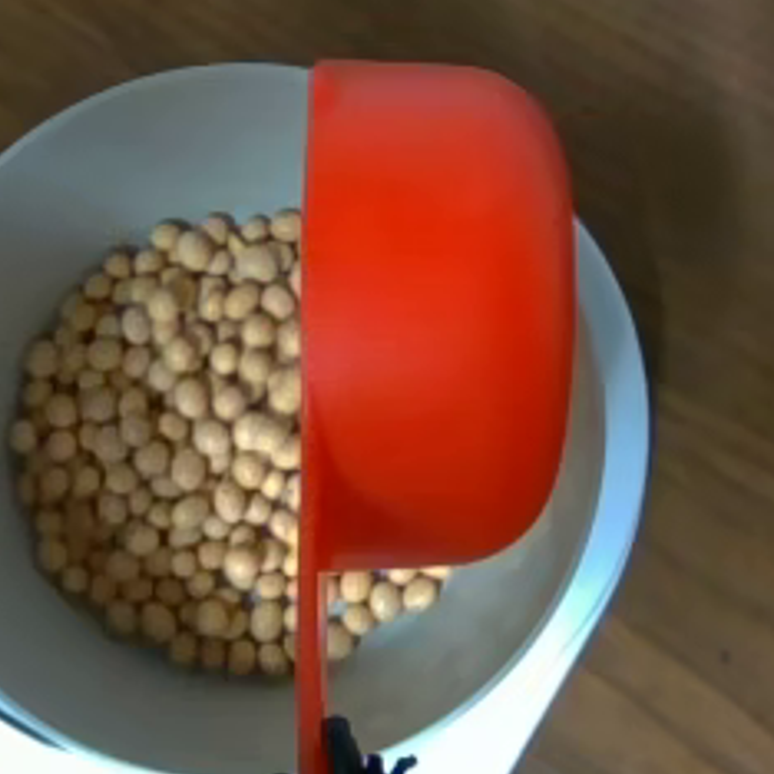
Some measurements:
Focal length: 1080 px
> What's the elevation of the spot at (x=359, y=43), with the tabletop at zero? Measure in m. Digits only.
0.000
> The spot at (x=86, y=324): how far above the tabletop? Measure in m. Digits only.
0.050
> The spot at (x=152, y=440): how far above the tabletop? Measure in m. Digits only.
0.052
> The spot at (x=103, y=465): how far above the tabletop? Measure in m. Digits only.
0.048
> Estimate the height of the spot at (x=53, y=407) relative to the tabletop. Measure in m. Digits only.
0.050
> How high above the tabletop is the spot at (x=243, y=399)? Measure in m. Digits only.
0.053
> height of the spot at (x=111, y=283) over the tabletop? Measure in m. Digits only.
0.047
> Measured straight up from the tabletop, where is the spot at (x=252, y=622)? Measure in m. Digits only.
0.047
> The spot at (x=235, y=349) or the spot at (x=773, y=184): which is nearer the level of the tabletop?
spot at (x=773, y=184)
